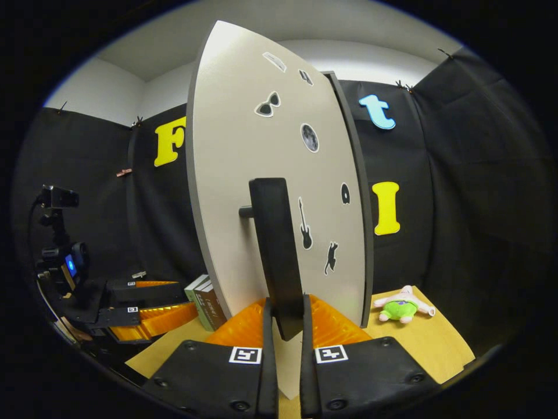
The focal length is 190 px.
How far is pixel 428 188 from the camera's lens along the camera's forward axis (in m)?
0.751

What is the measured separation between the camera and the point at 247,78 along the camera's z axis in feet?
0.463

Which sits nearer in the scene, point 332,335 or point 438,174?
point 332,335

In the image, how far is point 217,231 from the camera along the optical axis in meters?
0.114

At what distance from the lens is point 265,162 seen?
5.98 inches

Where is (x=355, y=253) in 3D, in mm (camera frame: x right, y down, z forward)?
(133, 87, 297)

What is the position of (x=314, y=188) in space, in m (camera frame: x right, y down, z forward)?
(0.041, -0.028, 0.209)

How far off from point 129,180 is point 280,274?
44.86 inches

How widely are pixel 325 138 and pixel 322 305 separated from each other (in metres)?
0.241

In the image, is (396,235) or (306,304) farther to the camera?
(396,235)

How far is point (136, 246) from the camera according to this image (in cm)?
81.2

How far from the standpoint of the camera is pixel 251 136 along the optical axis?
142 millimetres

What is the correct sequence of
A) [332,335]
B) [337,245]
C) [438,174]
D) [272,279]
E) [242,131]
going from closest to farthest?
[332,335]
[272,279]
[242,131]
[337,245]
[438,174]

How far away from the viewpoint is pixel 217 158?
11.8cm

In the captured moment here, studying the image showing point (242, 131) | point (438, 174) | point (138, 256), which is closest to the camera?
point (242, 131)

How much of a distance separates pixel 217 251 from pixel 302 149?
0.500 ft

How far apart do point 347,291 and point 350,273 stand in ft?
0.114

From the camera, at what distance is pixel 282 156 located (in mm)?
169

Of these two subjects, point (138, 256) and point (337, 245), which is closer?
point (337, 245)

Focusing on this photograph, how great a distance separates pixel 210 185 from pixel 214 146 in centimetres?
3.1

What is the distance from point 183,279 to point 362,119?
1288 millimetres

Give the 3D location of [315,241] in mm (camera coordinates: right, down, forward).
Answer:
(40, 40, 200)

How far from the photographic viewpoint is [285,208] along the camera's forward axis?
114mm
